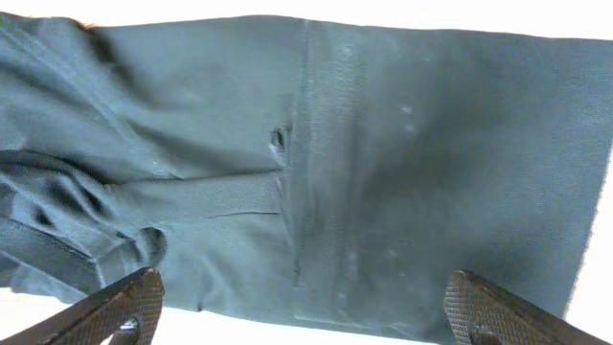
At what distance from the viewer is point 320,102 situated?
17.1 cm

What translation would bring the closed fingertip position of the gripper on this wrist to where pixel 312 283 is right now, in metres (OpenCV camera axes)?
(0.006, 0.037, 0.106)

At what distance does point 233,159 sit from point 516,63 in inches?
6.37

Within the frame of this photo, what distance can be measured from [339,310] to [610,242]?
151mm

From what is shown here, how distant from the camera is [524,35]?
0.15 metres

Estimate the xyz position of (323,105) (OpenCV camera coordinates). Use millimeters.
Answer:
(11, -36, 171)

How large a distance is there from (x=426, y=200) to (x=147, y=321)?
147 mm

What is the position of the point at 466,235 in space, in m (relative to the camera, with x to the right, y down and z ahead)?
(0.093, 0.036, 0.175)

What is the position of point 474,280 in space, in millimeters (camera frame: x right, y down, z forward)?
(45, 29, 82)

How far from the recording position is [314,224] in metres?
0.19

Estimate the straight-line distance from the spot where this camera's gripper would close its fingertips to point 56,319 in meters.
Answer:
0.06

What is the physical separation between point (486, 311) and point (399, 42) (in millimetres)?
132

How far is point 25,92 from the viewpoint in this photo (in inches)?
7.94

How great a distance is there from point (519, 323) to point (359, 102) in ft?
0.41

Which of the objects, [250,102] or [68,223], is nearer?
[250,102]

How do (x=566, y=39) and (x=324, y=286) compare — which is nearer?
(x=566, y=39)

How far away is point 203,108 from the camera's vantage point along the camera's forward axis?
0.19m

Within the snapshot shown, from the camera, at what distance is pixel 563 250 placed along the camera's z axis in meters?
0.17

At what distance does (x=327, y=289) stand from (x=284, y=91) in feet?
0.41

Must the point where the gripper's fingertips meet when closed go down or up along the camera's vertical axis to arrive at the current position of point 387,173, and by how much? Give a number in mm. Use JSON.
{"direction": "up", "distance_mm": 33}

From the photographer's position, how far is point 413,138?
0.551 feet

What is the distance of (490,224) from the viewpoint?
0.17 meters

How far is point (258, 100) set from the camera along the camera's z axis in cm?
18.4

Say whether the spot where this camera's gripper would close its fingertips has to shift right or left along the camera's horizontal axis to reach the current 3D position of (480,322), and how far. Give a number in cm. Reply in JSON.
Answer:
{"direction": "right", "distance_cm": 4.5}

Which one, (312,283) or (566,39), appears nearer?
(566,39)
